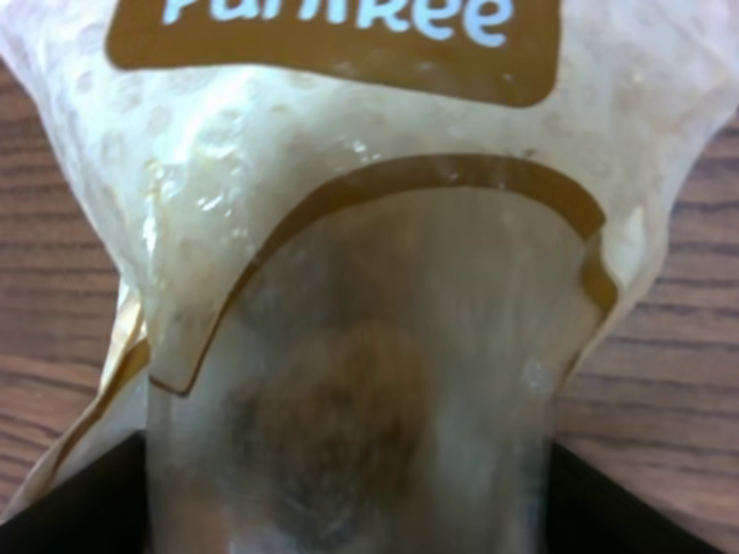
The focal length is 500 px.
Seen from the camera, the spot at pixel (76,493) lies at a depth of 7 cm.
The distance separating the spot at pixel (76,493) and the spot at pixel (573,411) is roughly 10 cm.
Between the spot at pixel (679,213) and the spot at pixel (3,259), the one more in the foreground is the spot at pixel (679,213).
